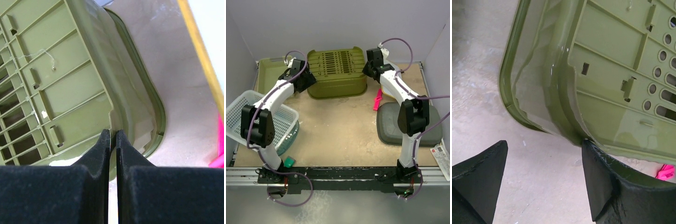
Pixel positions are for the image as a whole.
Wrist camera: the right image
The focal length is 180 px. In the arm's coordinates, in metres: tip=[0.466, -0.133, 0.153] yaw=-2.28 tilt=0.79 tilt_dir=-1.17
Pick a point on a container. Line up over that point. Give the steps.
Container: pixel (626, 70)
Spot straight below the gripper: (510, 118)
Error right in the picture ≈ 0.075 m
Error up in the picture ≈ 0.062 m
Picture right, in the arm's axes = (cos(yaw), sin(yaw)) = (cos(-2.28), sin(-2.28)) = (-0.651, -0.759)
Picture up, in the arm's axes = (-sin(yaw), cos(yaw)) = (0.759, -0.651)
Move = error right × picture right + error up × picture up = 0.075 × (-0.651, -0.759) + 0.062 × (0.759, -0.651) = (-0.002, -0.097) m
Target = tip + move = (0.466, -0.133) + (-0.002, -0.097) = (0.464, -0.230) m
Distance to move = √((-0.002)² + (-0.097)²) = 0.097 m
Lined up before moving (within 0.02 m)? 0.097 ≥ 0.02, so no
